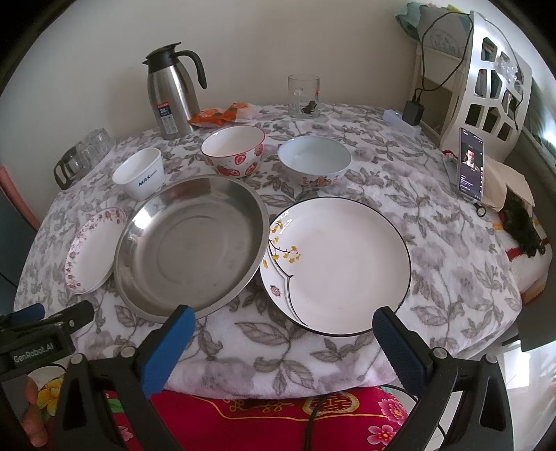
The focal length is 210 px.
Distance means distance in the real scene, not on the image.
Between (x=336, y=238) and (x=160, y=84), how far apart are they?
553 mm

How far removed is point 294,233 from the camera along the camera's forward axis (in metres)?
0.281

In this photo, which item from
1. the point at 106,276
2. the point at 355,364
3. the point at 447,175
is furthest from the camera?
the point at 447,175

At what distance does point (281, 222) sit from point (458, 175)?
38.7 cm

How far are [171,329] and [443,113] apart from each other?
37.95 inches

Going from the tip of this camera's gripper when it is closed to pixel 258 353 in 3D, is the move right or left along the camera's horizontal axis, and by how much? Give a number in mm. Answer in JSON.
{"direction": "left", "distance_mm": 26}

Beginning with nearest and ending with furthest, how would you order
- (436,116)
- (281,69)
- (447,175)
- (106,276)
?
(106,276) → (447,175) → (281,69) → (436,116)

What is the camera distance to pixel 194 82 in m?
0.481

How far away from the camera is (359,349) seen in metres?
0.200

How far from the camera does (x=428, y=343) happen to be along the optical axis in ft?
0.635

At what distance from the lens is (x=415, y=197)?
321 millimetres

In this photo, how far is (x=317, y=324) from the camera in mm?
203

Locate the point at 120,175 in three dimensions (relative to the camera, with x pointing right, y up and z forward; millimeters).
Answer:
(-339, 144, 337)

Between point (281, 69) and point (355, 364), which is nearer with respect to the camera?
point (355, 364)

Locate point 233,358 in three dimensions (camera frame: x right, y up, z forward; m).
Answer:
(-0.052, -0.124, 0.203)

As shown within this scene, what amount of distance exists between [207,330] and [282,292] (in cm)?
9.9

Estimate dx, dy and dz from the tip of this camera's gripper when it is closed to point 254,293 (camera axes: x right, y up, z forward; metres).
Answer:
(-0.033, -0.022, 0.117)

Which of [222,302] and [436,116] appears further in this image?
[436,116]

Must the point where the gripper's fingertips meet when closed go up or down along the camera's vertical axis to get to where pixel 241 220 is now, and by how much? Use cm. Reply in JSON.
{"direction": "up", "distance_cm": 7.0}

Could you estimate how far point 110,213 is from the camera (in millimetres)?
315

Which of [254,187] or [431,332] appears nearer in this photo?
[431,332]

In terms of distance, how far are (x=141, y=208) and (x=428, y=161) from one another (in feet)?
1.959

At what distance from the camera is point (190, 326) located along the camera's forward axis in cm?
9.6

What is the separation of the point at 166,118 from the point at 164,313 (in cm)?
49.2

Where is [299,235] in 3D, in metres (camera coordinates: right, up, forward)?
(0.022, 0.011, 0.282)

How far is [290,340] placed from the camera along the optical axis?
215mm

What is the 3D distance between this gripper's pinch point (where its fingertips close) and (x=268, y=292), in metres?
0.090
